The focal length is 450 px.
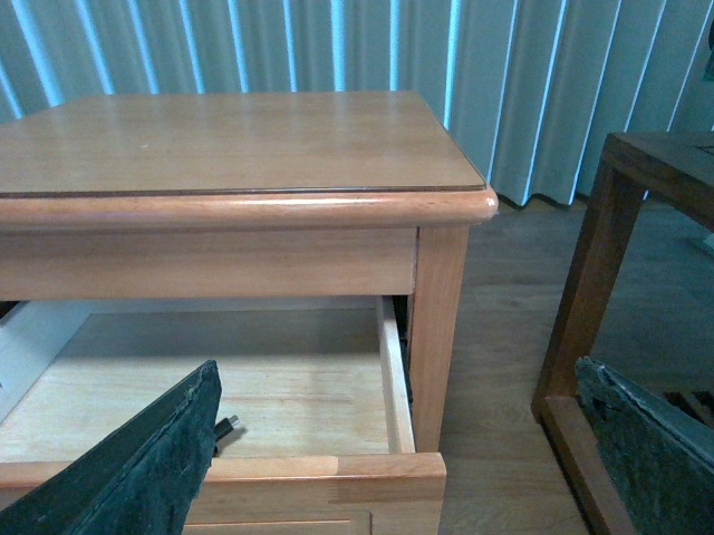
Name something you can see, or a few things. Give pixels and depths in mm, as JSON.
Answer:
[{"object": "drawer", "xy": [290, 379], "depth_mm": 430}]

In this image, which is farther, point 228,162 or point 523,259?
point 523,259

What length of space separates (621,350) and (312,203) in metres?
0.892

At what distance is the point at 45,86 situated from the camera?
44.56 inches

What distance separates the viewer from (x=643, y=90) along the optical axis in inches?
55.02

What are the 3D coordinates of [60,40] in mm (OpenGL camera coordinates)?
(-745, 584, -1104)

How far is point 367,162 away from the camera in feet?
1.187

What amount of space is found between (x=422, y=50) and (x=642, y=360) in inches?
39.53

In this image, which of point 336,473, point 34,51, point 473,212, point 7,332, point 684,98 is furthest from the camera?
point 684,98

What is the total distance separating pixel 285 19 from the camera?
119.3 centimetres

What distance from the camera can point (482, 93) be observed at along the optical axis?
1.385 meters

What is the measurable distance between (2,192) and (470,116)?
135.6cm

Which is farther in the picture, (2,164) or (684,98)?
(684,98)

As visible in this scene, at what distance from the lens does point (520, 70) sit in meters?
1.390

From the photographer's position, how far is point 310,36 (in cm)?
124.2

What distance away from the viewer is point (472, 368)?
2.866ft

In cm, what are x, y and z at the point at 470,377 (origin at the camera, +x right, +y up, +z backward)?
(21.6, -20.1, -85.2)

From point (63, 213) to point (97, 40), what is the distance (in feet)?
3.615
